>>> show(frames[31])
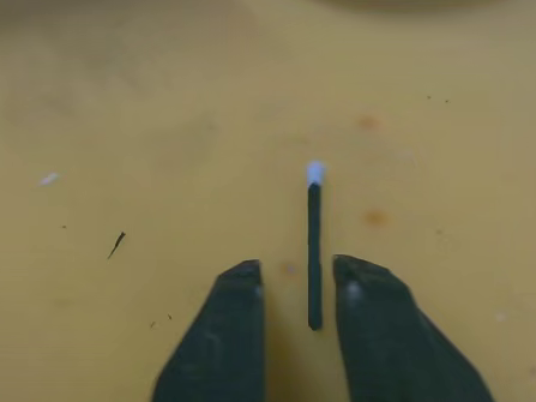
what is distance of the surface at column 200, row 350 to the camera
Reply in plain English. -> Estimated at 0.069 m.
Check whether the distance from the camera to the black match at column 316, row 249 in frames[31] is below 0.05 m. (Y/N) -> N
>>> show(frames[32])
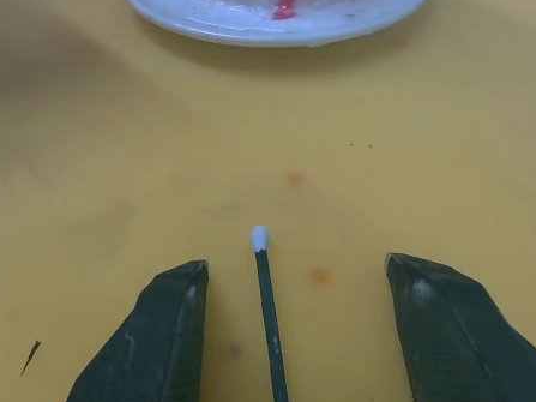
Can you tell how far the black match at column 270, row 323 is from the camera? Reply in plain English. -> It's 0.099 m away.
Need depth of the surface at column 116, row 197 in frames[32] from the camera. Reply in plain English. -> Roughly 0.122 m.
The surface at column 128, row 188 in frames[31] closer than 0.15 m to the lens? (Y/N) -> Y
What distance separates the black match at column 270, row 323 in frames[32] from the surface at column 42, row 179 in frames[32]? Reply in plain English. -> Just about 0.074 m.
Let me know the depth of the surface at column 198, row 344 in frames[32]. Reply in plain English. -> 0.086 m or so.
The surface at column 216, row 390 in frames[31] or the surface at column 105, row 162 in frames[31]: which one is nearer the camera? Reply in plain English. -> That would be the surface at column 216, row 390 in frames[31].
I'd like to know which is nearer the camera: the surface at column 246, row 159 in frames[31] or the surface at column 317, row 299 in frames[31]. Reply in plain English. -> The surface at column 317, row 299 in frames[31] is nearer the lens.
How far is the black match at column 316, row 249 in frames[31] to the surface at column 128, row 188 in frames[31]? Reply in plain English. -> Close to 0.050 m.
